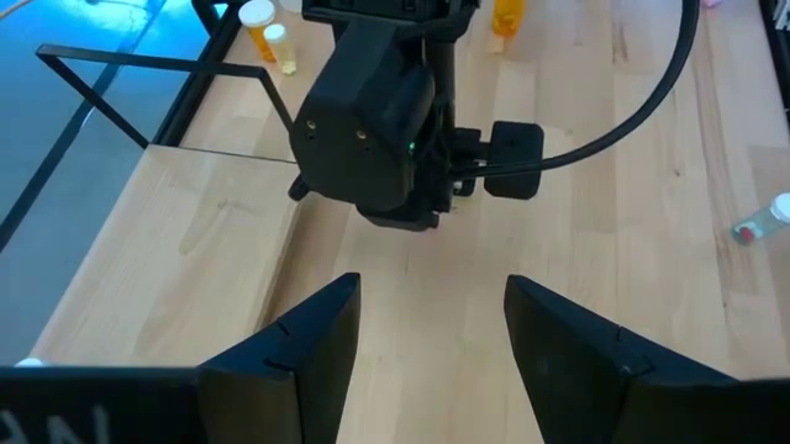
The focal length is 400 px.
Still short of the pale shelf board at column 185, row 234 after the jaws advance 5 inches straight ahead? Reply YES or NO.
Answer:
YES.
left or right of the gripper, the pale shelf board at column 185, row 234?
Answer:
Left.
